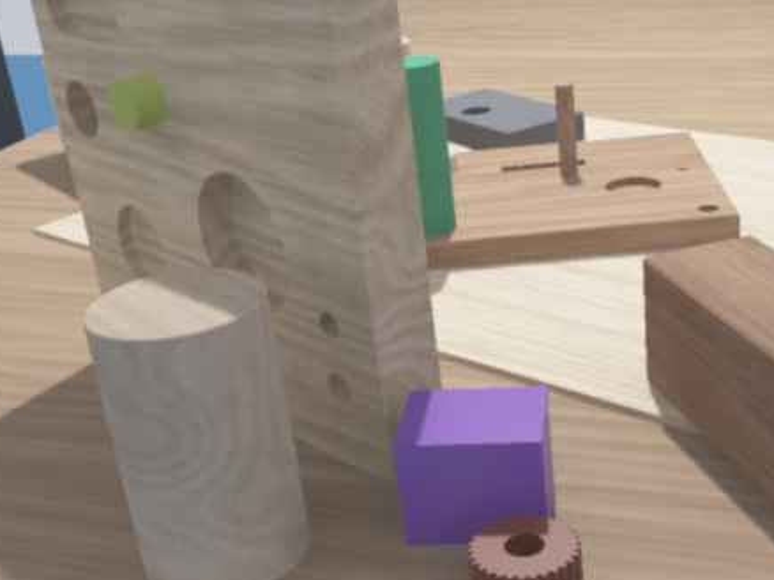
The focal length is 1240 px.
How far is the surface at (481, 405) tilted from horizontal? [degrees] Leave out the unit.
0
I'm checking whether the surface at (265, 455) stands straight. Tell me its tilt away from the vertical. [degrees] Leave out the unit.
0
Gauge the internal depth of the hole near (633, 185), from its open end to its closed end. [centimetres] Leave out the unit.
0.4
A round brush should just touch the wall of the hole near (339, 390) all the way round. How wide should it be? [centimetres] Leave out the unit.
1.1
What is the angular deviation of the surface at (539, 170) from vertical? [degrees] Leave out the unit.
88
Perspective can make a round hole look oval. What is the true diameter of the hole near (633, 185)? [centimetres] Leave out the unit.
2.5
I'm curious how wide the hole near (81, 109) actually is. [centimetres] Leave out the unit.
2.0
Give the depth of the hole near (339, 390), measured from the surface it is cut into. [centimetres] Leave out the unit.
0.3
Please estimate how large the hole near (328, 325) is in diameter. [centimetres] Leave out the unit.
0.9
